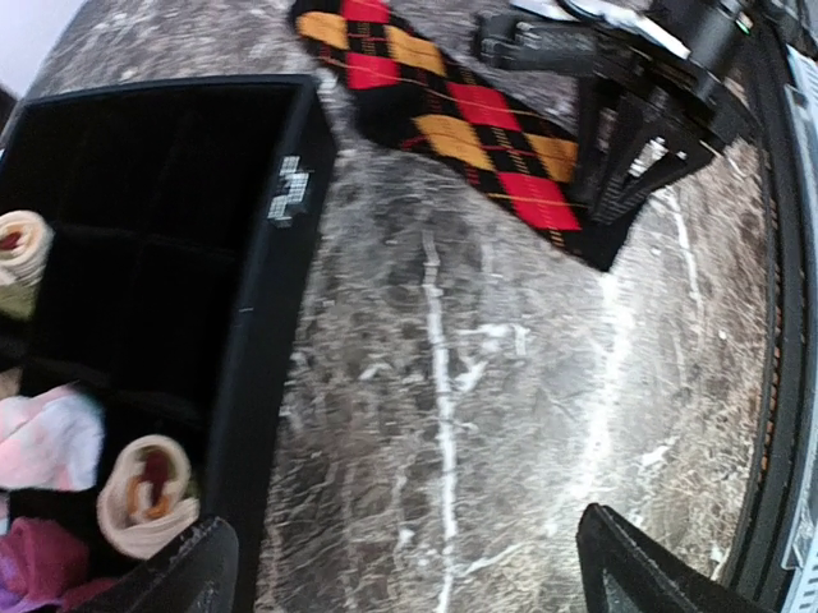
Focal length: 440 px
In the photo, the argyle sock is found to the right of the gripper.
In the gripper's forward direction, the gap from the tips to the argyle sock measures 9 in.
